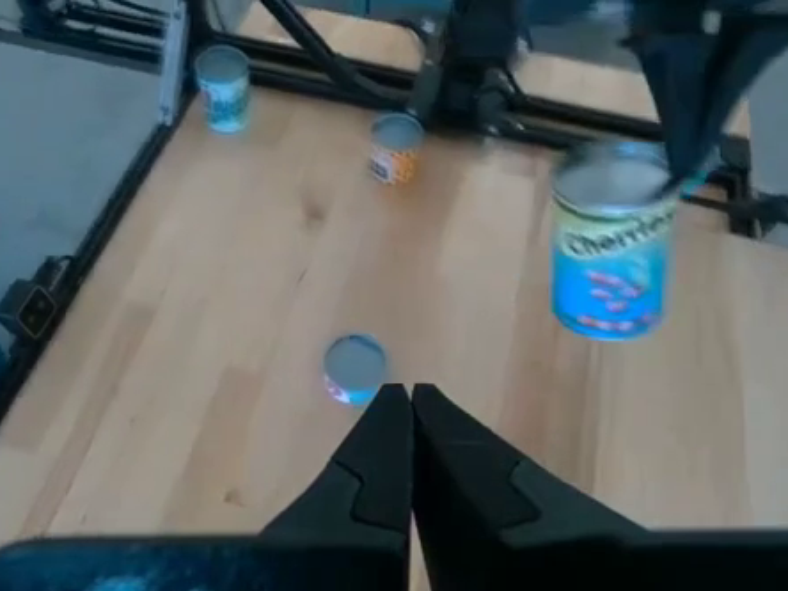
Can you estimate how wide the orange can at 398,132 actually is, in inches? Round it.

around 2 inches

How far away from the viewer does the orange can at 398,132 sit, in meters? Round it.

around 0.69 meters

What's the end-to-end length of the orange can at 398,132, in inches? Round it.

around 3 inches

